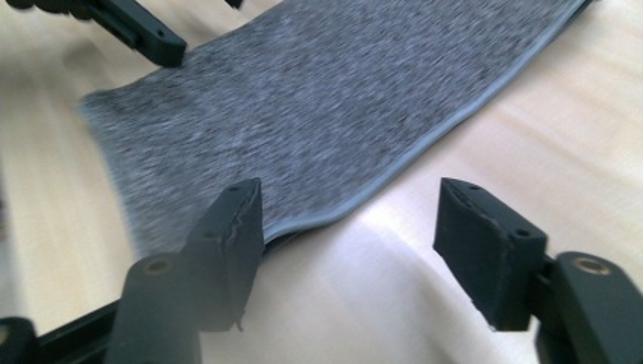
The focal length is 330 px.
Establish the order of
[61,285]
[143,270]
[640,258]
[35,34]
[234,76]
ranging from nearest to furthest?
[143,270], [640,258], [61,285], [234,76], [35,34]

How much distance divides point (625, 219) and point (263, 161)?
15.2 cm

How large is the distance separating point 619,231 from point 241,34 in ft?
0.736

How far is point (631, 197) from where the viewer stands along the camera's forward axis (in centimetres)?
12.9

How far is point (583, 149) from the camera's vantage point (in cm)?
14.3

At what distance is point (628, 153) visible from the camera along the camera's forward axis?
13.9cm

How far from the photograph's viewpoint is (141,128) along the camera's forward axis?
0.186 m

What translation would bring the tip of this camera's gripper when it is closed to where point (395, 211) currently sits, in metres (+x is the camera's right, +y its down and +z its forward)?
(0.023, 0.006, 0.029)

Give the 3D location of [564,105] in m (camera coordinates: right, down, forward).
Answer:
(0.117, -0.037, 0.157)

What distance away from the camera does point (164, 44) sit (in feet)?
0.533

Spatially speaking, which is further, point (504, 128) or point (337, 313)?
point (504, 128)

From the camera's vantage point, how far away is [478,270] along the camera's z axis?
0.075 meters

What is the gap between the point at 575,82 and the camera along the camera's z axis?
16.3 centimetres

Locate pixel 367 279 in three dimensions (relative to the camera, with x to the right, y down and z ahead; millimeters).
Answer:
(18, 38, 128)

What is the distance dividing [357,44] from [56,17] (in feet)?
0.905

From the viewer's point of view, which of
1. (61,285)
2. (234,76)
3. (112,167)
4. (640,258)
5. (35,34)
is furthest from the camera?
(35,34)

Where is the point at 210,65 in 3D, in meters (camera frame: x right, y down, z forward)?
(-0.070, -0.073, 0.208)

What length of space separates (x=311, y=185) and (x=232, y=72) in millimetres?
100

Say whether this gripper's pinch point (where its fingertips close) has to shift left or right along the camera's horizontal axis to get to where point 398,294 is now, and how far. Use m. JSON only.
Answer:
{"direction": "right", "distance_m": 0.020}

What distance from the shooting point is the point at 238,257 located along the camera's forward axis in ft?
0.245

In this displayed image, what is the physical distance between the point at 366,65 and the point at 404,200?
89 mm

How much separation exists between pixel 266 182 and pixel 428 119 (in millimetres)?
85

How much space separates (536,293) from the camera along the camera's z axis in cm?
6.6

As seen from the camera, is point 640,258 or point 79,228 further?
point 79,228

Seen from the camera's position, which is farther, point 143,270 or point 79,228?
point 79,228

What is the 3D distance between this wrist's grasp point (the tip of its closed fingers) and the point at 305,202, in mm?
33

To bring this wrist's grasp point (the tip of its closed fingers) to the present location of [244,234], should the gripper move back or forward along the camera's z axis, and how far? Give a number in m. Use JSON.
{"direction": "back", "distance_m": 0.034}
